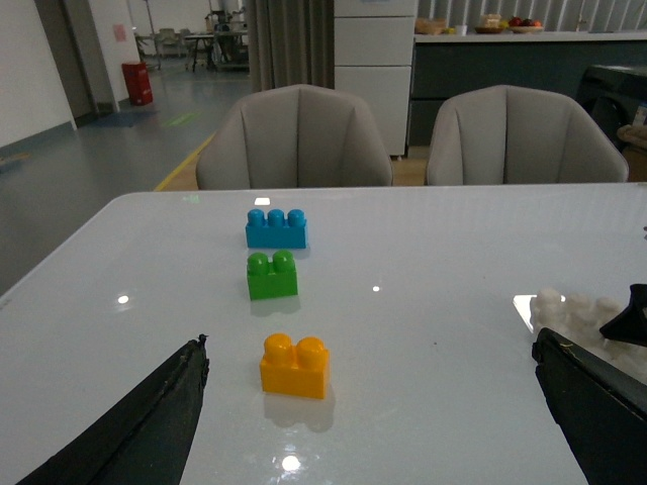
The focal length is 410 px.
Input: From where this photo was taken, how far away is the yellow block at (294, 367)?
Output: About 15.1 inches.
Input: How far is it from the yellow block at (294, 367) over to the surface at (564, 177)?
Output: About 37.2 inches.
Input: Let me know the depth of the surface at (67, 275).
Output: About 24.0 inches.
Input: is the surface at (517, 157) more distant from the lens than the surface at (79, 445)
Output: Yes.
